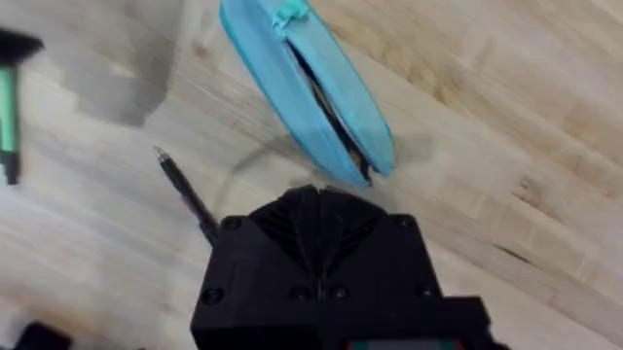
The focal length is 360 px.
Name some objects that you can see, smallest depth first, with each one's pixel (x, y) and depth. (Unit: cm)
- green and black tool: [16, 48]; 18.5 cm
- light blue pencil case: [317, 92]; 29.0 cm
- black pen: [208, 226]; 36.7 cm

